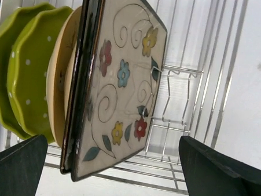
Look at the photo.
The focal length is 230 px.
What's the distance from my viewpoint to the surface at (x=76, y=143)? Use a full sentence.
The range from the camera to the surface at (x=76, y=143) is 21.5 cm.
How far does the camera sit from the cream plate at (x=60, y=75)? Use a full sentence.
In camera coordinates, the cream plate at (x=60, y=75) has a depth of 23.8 cm.
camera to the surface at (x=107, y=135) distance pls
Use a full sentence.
Looking through the camera, the surface at (x=107, y=135) is about 27.8 cm away.
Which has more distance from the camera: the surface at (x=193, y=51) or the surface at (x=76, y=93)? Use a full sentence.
Given the surface at (x=76, y=93) and the surface at (x=193, y=51), the farther one from the lens is the surface at (x=193, y=51).
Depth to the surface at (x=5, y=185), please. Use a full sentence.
Relative to the camera, the surface at (x=5, y=185) sits at a depth of 9.4 cm.
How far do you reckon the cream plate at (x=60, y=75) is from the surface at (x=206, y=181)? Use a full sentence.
A string stretched from the cream plate at (x=60, y=75) to the surface at (x=206, y=181) would measure 18.4 cm.
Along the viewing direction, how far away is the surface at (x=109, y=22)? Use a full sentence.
The surface at (x=109, y=22) appears at a camera distance of 23.7 cm.
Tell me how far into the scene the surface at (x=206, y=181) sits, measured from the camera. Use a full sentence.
The surface at (x=206, y=181) appears at a camera distance of 10.2 cm.
